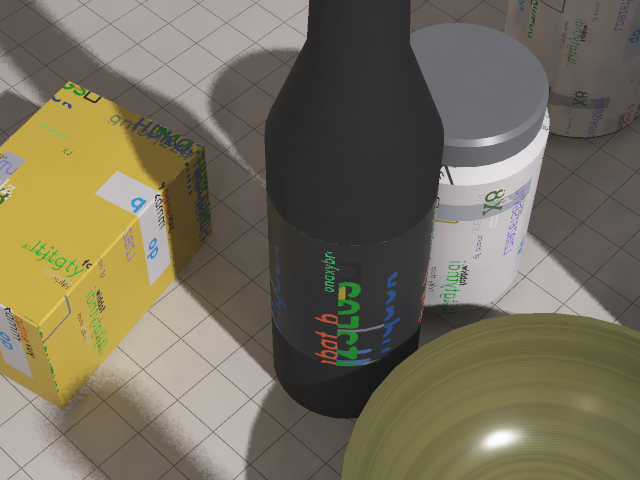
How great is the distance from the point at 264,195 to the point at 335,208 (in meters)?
0.180

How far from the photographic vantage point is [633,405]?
0.489 metres

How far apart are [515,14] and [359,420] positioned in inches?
8.73

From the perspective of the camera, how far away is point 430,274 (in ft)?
1.699

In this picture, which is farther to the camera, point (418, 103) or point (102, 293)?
point (102, 293)

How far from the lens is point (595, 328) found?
1.574ft

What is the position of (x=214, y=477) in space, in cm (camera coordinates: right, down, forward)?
(-4.1, 9.3, 49.8)

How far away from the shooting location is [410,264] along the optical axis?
1.460 feet

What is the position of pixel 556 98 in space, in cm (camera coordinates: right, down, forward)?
(10.9, -6.5, 58.7)

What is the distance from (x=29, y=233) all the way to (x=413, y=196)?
16.5 cm

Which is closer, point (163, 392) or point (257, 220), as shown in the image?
point (163, 392)

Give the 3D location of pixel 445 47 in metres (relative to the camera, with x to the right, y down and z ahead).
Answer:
(0.048, -0.074, 0.489)

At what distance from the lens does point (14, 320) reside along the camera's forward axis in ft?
1.561

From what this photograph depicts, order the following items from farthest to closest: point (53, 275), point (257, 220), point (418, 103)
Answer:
1. point (257, 220)
2. point (53, 275)
3. point (418, 103)

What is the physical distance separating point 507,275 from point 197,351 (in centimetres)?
13.5

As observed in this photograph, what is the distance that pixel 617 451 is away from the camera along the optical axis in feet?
1.615

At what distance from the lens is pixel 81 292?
0.485 m

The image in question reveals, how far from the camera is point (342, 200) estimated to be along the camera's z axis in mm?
405

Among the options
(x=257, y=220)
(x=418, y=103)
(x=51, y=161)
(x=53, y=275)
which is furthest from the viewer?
(x=257, y=220)

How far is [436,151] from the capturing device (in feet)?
1.359

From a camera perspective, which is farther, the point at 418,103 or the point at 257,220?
the point at 257,220

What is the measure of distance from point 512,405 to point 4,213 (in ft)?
0.700

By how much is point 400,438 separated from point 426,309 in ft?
0.253
